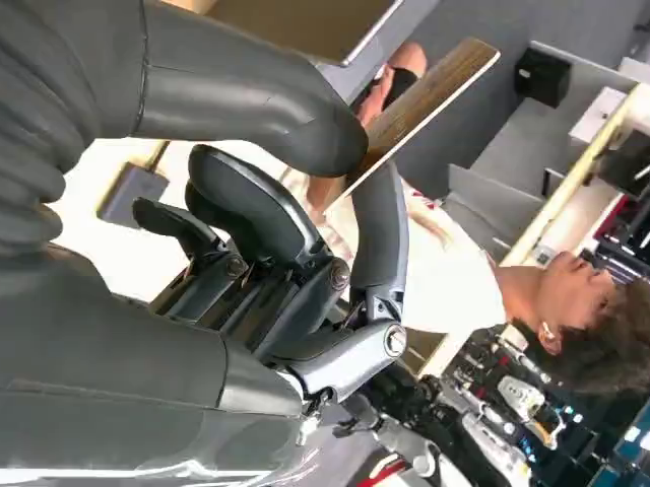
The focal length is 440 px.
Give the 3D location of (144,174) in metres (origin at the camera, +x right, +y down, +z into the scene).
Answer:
(-0.190, -0.074, 0.486)

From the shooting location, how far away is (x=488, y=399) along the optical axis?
415.6 centimetres

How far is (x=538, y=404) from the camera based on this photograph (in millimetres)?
3732

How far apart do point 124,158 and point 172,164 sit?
2.19 inches

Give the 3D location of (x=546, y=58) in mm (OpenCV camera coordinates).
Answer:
(1472, -1232, 2781)

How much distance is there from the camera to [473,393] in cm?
426.4

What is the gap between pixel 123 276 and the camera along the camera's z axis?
1.833ft

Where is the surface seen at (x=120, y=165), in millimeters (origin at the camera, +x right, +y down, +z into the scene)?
(-210, -80, 474)

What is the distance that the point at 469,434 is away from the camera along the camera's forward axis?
1.777 metres

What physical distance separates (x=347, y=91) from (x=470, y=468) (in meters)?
1.586

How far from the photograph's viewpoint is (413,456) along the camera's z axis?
1.638 metres

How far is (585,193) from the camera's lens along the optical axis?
2.709 metres

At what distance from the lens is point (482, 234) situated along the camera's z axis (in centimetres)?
291.1

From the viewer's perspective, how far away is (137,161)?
0.484 m
